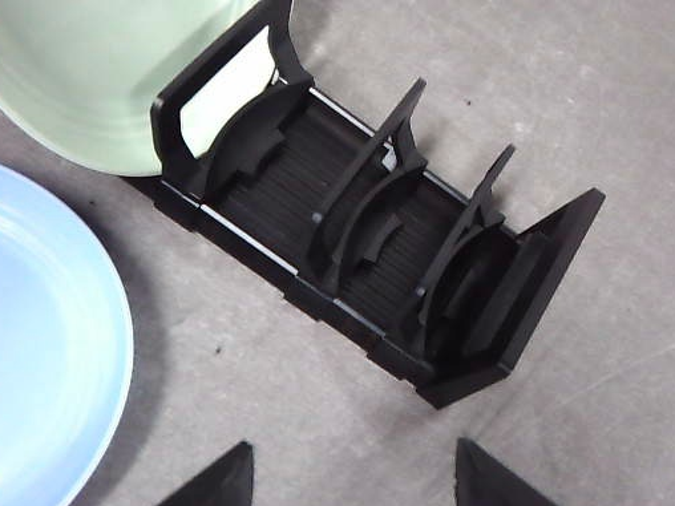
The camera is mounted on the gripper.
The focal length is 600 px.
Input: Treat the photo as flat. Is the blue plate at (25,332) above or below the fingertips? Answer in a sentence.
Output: In the photo, the blue plate at (25,332) is above the fingertips.
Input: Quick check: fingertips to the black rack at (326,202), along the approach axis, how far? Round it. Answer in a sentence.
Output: The black rack lies ahead of the gripper tips, along the gripper axis, by 16 centimetres.
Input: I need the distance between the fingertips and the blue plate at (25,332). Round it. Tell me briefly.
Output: Distance from the fingertips to the blue plate: 22 centimetres.
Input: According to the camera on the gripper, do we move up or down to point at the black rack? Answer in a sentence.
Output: To line up on the black rack, the camera view shows the gripper should go up.
